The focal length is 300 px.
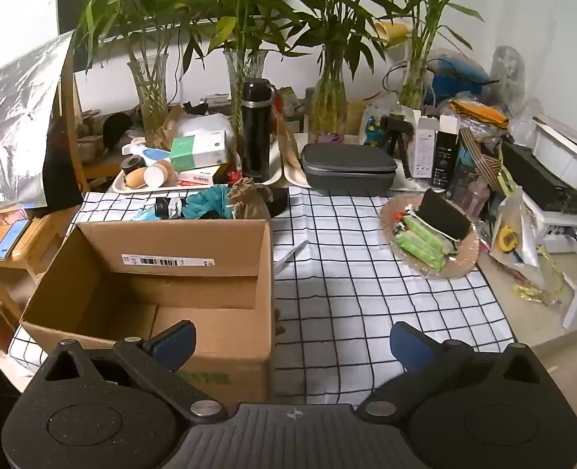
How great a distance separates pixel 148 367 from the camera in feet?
0.230

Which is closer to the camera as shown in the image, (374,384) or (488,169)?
(374,384)

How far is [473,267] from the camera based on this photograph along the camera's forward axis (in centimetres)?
51.1

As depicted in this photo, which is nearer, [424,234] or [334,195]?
[424,234]

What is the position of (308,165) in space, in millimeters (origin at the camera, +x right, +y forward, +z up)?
(42, 621, 148)

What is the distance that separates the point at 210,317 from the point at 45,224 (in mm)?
611

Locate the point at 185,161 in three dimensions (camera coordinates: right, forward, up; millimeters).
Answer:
(-236, 644, 170)

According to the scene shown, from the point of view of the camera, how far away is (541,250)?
0.488 meters

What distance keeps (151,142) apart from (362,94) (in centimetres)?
87.5

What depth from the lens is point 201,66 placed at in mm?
1096

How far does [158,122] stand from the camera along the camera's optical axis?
0.724m

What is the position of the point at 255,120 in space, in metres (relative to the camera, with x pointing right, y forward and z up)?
(-0.070, 0.593, 0.239)

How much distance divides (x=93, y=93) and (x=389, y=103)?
1.309 metres

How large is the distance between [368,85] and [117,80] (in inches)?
44.43

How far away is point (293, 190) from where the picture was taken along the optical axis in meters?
0.670

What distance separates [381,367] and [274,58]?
3.860 ft

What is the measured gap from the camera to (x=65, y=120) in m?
0.686

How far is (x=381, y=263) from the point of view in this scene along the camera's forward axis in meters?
0.515

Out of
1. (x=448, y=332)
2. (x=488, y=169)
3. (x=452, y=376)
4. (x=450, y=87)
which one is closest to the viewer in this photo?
(x=452, y=376)

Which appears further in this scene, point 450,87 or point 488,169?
point 450,87

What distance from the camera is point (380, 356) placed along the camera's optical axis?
1.244 ft

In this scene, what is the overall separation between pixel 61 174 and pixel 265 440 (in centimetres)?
95.8

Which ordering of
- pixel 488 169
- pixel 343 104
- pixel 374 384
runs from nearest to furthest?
pixel 374 384 → pixel 488 169 → pixel 343 104
